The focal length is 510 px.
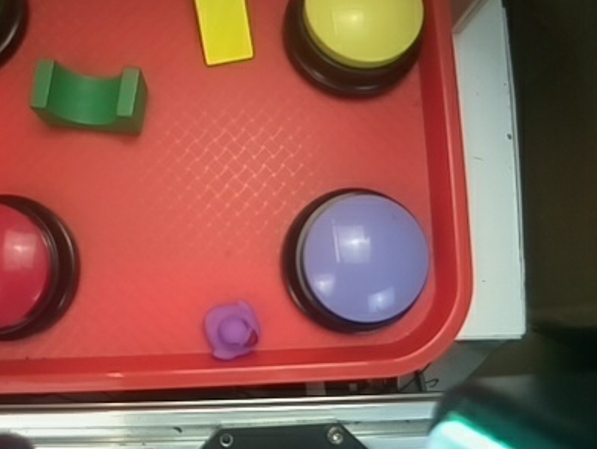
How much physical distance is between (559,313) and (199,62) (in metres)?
0.271

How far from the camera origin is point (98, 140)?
0.307 metres

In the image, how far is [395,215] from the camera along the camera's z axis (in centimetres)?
28.9

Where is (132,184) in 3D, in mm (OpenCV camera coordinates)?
(-101, -25, 305)

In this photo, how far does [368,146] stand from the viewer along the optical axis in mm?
328

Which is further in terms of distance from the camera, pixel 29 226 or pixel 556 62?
pixel 556 62

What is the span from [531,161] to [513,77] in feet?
0.193

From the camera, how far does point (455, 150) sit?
0.322 m

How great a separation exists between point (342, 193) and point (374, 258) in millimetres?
42

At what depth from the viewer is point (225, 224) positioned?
0.308m

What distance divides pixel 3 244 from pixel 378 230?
20.6 centimetres

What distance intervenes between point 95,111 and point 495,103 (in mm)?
253

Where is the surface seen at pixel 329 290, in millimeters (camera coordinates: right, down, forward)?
(18, 36, 279)

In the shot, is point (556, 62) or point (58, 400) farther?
point (556, 62)

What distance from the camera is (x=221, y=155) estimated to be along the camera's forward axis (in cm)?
31.4

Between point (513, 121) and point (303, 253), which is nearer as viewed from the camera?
point (303, 253)

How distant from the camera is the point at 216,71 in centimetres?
32.3

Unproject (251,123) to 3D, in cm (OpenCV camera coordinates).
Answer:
(-2.9, -6.3, 32.0)

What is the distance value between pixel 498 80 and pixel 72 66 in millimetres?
275

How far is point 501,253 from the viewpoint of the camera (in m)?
0.331

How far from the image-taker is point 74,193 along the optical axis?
0.982 feet
